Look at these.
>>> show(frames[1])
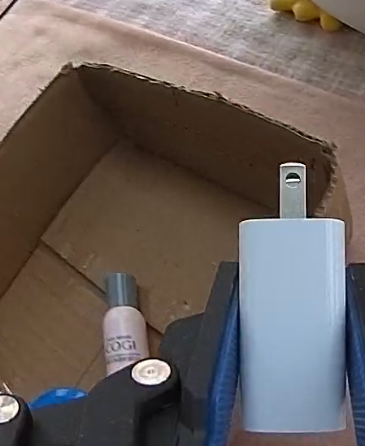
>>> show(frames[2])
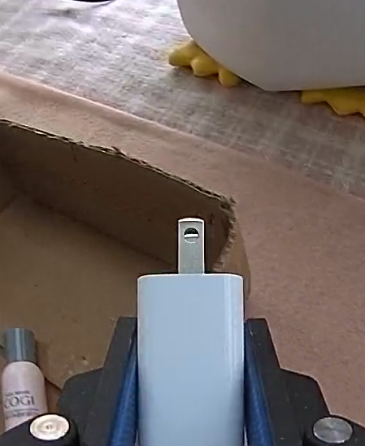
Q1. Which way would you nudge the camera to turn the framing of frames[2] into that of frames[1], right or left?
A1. left

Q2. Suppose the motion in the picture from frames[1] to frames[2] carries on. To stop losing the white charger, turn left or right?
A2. left

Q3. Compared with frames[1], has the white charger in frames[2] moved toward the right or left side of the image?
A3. left

